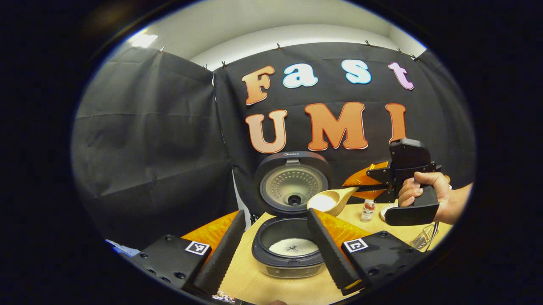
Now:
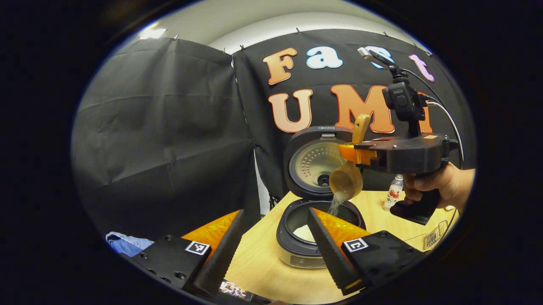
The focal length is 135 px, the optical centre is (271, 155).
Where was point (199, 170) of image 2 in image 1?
[179, 189]
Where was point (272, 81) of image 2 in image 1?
[249, 101]
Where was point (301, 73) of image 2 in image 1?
[277, 92]
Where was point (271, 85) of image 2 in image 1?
[248, 105]
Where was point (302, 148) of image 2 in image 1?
[270, 173]
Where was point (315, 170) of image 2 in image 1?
[285, 191]
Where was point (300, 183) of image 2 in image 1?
[272, 203]
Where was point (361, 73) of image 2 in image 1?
[335, 90]
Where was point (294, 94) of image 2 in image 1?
[270, 115]
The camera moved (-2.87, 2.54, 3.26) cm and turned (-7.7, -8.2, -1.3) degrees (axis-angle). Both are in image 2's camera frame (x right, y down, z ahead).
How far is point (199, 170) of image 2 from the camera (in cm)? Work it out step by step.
Match in image 1: (179, 189)
Lens distortion: too large to triangulate
Depth by eye: about 64.6 cm
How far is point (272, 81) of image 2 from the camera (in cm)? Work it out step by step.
Match in image 1: (249, 101)
Lens distortion: too large to triangulate
Depth by eye: about 85.2 cm
